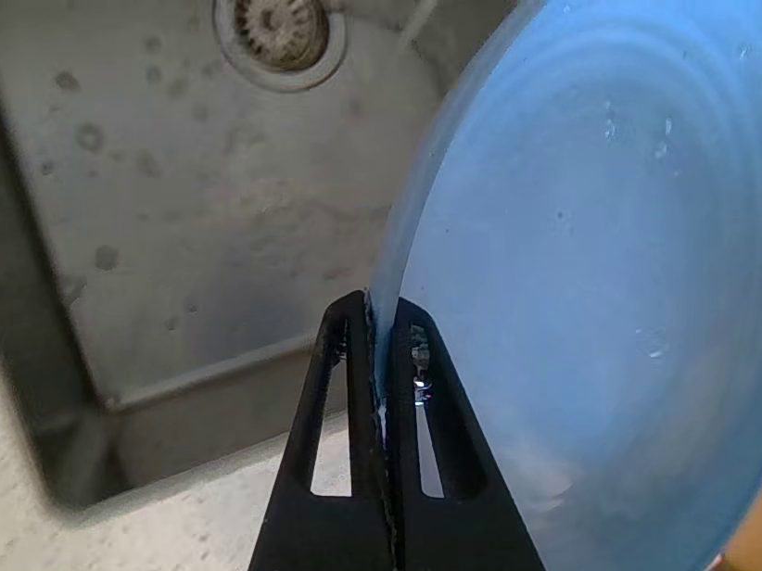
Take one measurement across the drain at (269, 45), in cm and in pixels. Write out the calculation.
Physical size ~ 10.7 cm
Edges: (221, 45), (344, 45)
Size in pixels = 344 - 221 = 123 px
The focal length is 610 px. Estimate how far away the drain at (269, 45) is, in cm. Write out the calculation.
Distance = focal length * physical size / size in pixels = 610 * 10.7 / 123 = 53.1 cm
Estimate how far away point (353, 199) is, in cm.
53.1
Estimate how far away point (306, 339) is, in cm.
52.5
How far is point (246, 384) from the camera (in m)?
0.482
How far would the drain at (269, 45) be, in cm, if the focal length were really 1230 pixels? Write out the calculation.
Distance = focal length * physical size / size in pixels = 1230 * 10.7 / 123 = 107.0 cm
